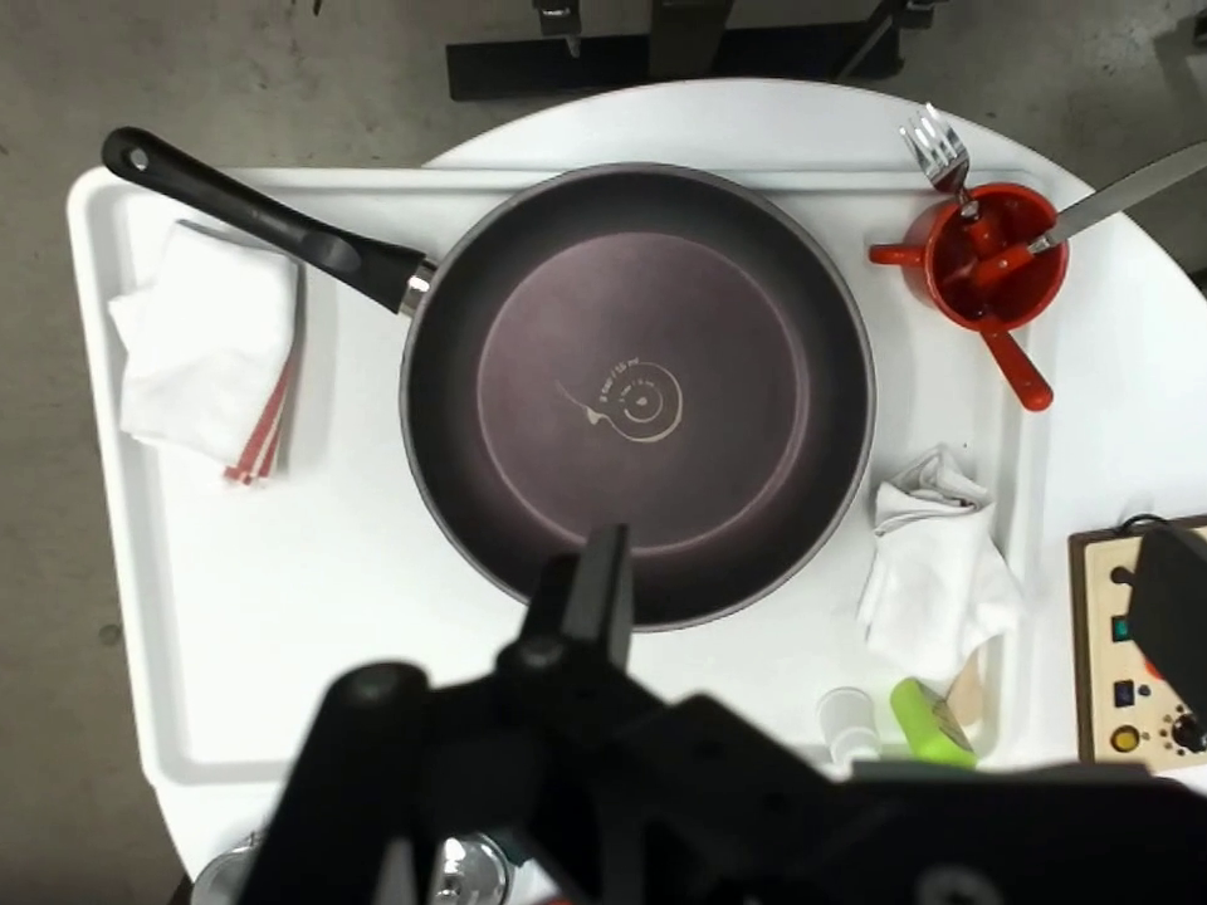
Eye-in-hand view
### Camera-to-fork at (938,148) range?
523 mm

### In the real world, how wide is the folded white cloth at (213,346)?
103 mm

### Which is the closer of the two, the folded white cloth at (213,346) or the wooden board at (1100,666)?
the folded white cloth

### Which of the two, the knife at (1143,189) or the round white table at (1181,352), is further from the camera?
the round white table

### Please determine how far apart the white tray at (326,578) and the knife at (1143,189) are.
602 mm

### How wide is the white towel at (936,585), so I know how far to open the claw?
120 mm

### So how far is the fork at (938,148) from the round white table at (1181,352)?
283 mm

